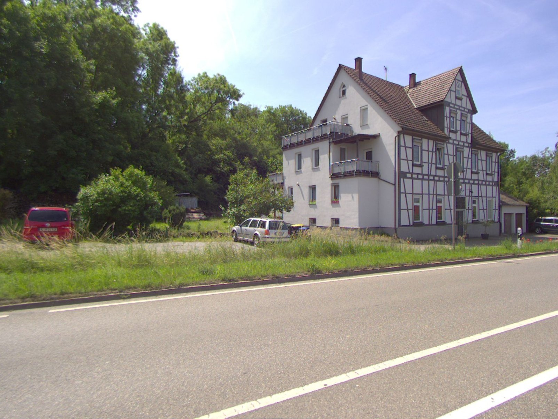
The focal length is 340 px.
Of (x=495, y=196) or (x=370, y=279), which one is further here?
(x=495, y=196)

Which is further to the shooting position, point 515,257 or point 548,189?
point 548,189

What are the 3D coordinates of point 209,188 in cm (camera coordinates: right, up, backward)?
(-862, 253, -4291)

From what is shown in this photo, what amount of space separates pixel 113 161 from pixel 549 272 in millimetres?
31749

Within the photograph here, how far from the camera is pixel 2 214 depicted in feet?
61.3

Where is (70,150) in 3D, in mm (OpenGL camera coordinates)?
(-14647, 3984, -24239)

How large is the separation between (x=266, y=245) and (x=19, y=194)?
73.0ft

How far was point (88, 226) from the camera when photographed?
1861 centimetres

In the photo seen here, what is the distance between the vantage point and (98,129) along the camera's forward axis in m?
28.5

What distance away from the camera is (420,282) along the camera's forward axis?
7.43 meters

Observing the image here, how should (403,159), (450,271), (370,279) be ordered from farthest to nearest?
1. (403,159)
2. (450,271)
3. (370,279)

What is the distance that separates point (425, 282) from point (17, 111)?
26509 millimetres

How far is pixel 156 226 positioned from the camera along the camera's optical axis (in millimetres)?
20095

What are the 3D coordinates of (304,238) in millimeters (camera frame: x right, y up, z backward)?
(784, -868, -10586)

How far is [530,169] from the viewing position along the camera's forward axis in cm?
6063

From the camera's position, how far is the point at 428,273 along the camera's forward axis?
27.6ft

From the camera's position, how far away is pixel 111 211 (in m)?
18.4

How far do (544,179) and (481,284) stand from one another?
188ft

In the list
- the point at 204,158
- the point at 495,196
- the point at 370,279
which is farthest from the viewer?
the point at 204,158

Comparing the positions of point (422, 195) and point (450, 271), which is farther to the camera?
point (422, 195)

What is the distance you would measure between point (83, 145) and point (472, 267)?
26199 mm

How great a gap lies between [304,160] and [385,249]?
19.4 m

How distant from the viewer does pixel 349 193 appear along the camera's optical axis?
2581 cm
